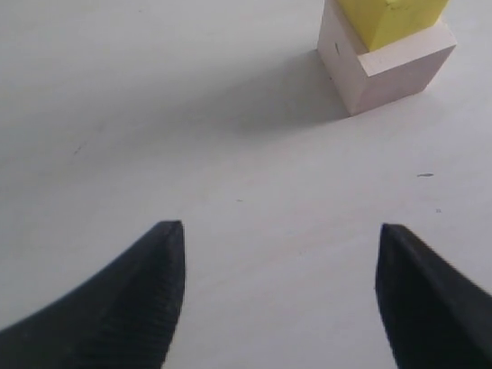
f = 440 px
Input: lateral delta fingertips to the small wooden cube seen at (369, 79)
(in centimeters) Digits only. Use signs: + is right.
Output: 6.8
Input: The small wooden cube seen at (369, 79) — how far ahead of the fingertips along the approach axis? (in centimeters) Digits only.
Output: 23.8
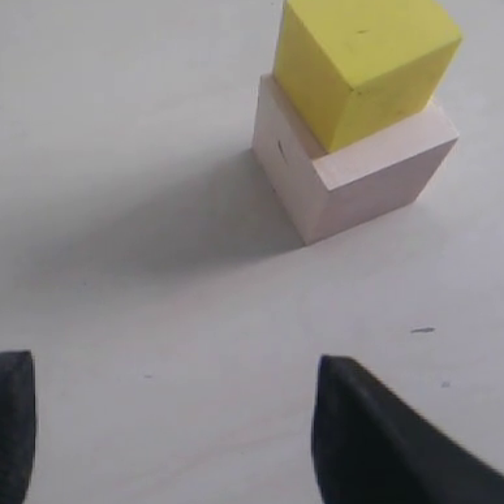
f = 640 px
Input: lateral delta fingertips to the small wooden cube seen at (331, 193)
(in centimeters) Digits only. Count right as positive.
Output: 8.1
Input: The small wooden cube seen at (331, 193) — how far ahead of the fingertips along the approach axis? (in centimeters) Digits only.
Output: 22.1
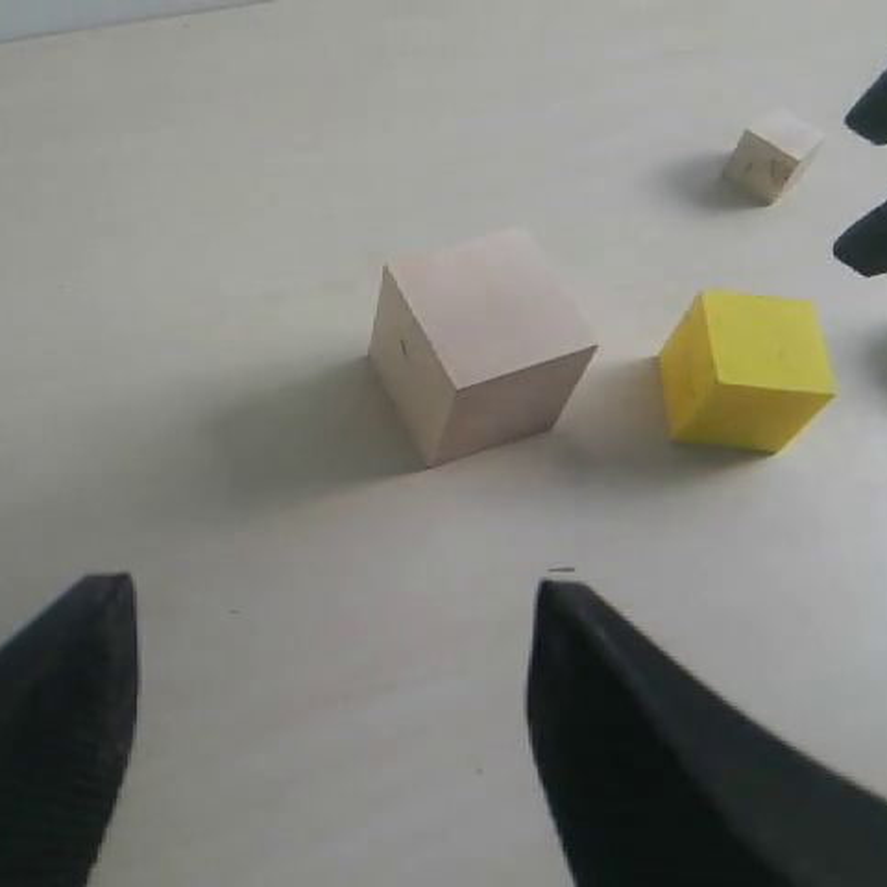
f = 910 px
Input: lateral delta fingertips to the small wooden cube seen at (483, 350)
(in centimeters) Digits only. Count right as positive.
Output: 6.8
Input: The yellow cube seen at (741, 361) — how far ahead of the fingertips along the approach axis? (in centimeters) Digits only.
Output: 33.5
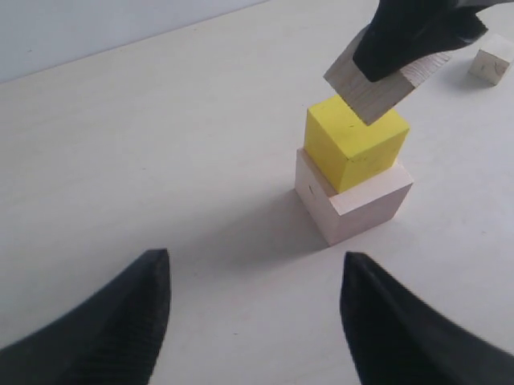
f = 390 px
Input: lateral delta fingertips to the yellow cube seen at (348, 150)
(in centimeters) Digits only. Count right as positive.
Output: 7.2
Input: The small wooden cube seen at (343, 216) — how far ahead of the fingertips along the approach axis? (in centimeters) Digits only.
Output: 21.8
